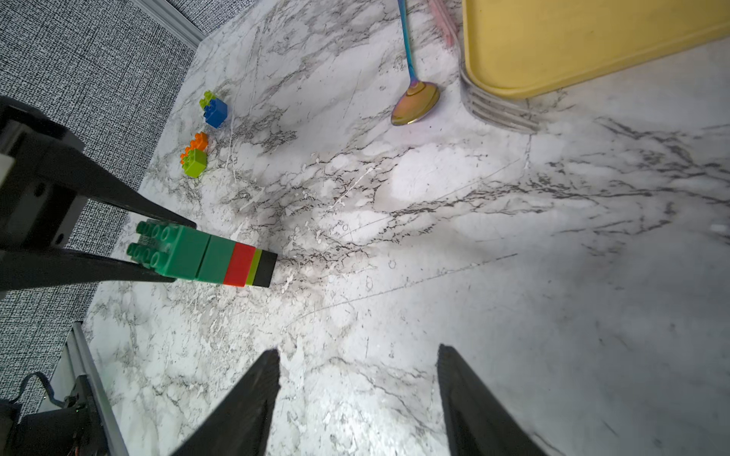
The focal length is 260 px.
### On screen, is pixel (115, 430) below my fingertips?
Yes.

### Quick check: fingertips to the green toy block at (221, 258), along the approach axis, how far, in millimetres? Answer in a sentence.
The remaining forward travel before the fingers are even with the green toy block at (221, 258) is 103 mm.

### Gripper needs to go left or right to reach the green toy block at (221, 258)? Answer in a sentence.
The green toy block at (221, 258) is positioned to the gripper's left.

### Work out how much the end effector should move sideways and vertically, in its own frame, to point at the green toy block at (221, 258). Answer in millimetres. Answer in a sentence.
To center the green toy block at (221, 258) on the tool axis, the gripper moves 107 mm to the left and 26 mm down.

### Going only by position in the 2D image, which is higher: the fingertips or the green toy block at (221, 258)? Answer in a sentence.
In the 2D image, the green toy block at (221, 258) appears higher than the fingertips.

